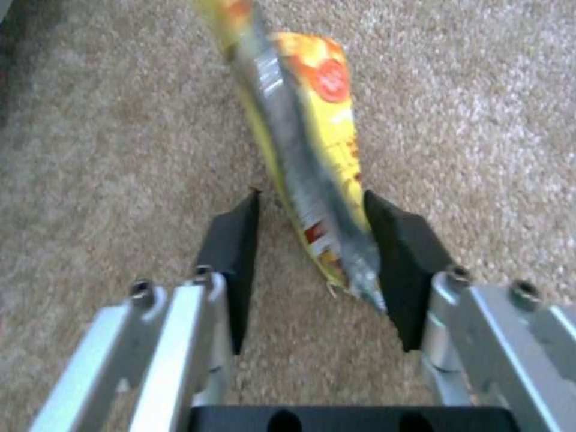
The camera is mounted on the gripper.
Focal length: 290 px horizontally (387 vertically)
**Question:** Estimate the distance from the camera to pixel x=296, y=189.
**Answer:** 4.5 inches

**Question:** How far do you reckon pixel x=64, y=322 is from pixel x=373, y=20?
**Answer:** 7.6 inches

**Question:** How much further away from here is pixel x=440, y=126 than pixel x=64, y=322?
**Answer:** 0.9 inches

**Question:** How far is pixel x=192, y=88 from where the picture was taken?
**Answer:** 6.1 inches

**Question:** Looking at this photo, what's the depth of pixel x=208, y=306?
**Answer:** 2.7 inches

